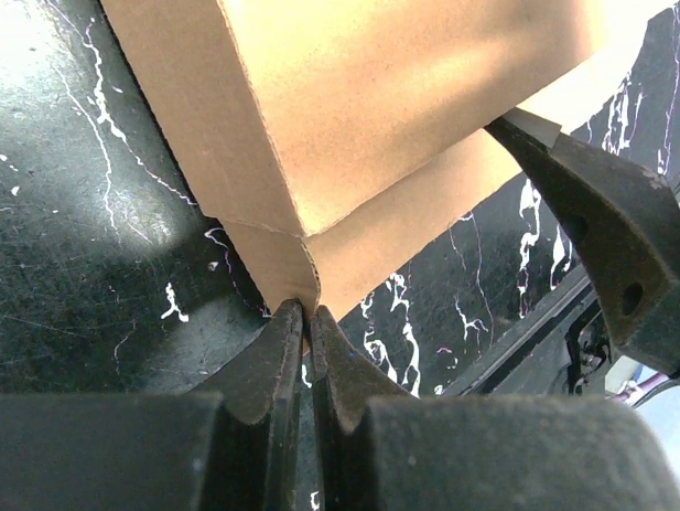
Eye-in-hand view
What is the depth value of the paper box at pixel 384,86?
It's about 11.9 cm away.
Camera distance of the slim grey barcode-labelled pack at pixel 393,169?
I can't see the slim grey barcode-labelled pack here.
